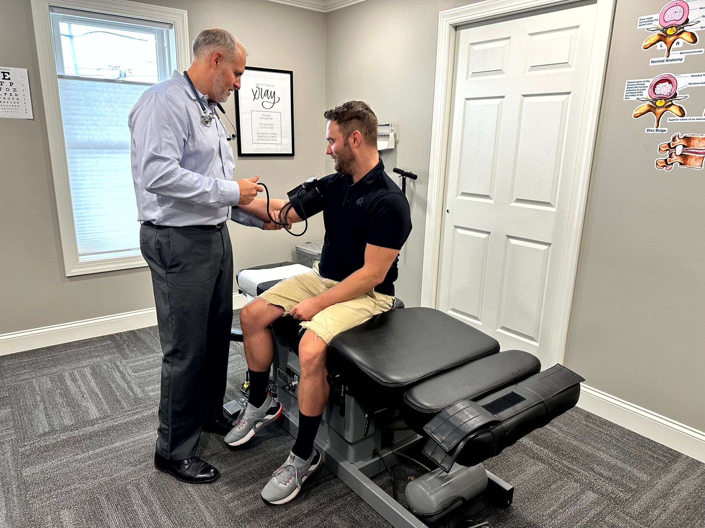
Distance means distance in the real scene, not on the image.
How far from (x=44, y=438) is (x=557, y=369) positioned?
2.05 m

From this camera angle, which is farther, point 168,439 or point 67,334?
point 67,334

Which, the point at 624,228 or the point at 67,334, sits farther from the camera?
the point at 67,334

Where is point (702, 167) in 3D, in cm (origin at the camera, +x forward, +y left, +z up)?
(188, -138, 38)

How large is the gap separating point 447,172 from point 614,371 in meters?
1.43

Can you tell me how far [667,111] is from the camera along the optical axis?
195 cm

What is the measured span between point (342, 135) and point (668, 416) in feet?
6.09

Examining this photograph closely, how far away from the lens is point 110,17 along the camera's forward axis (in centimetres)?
281

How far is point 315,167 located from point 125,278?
1.63m

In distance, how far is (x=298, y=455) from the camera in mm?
1708

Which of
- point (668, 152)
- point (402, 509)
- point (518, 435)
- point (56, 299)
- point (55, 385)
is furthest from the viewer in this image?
point (56, 299)

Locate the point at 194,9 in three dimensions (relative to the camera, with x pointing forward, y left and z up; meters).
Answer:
(3.03, 1.00, 1.61)

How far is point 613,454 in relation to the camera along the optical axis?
2.03 m

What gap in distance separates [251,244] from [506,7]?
2269mm

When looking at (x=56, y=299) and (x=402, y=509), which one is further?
(x=56, y=299)

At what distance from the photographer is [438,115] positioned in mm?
2875

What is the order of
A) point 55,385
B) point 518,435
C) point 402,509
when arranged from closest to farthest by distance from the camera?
point 518,435, point 402,509, point 55,385

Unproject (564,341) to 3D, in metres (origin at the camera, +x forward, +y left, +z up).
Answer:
(2.42, -1.07, -0.39)

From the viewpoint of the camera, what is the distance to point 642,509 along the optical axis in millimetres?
1707

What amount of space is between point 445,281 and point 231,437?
1.66 m

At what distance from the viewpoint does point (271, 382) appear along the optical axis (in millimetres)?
2316

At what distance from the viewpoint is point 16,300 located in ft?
9.18

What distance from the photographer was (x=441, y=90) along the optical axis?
283 cm
